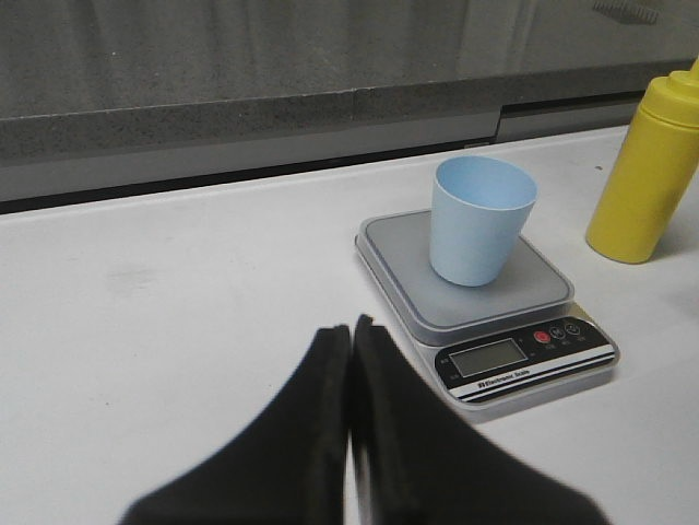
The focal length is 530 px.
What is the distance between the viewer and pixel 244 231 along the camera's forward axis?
20.55 inches

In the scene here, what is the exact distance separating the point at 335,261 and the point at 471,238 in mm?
150

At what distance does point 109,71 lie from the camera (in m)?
0.57

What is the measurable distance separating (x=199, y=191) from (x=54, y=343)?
8.82 inches

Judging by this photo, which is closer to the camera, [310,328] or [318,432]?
[318,432]

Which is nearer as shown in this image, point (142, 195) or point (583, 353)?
point (583, 353)

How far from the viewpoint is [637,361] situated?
419 millimetres

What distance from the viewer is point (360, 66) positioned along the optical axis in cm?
63.8

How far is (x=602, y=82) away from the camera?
714 mm

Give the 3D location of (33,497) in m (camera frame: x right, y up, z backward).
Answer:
(-0.181, -0.147, -0.307)

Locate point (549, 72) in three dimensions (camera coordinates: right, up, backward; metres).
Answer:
(0.248, 0.206, -0.671)

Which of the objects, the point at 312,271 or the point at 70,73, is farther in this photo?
the point at 70,73

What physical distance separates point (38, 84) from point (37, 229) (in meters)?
0.14

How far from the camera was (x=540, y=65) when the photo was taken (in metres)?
0.69

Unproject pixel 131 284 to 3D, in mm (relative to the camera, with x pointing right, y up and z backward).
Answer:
(-184, -39, -453)

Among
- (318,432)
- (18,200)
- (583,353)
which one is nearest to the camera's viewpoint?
(318,432)

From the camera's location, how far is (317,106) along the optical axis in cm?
56.7

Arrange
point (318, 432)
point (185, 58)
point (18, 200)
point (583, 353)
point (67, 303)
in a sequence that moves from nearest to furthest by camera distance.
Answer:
1. point (318, 432)
2. point (583, 353)
3. point (67, 303)
4. point (18, 200)
5. point (185, 58)

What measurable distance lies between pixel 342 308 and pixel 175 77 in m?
0.32

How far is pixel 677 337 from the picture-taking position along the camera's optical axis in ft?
1.45

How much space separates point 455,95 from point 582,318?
12.47 inches

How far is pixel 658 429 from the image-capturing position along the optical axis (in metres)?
0.37

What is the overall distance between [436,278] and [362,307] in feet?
0.22
